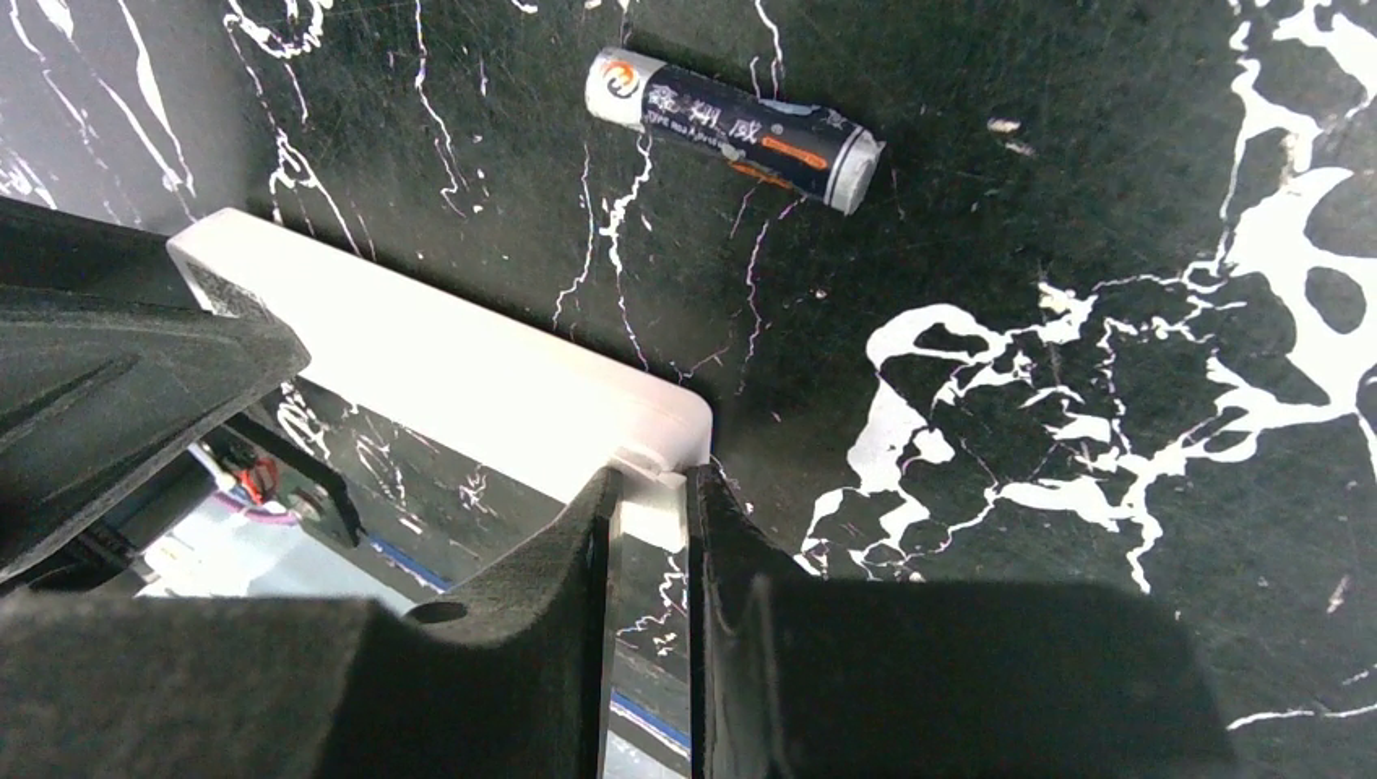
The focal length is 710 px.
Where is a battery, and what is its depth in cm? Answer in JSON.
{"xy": [801, 146], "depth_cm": 9.1}
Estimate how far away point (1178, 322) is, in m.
0.092
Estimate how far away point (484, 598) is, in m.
0.077
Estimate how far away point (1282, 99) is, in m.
0.072
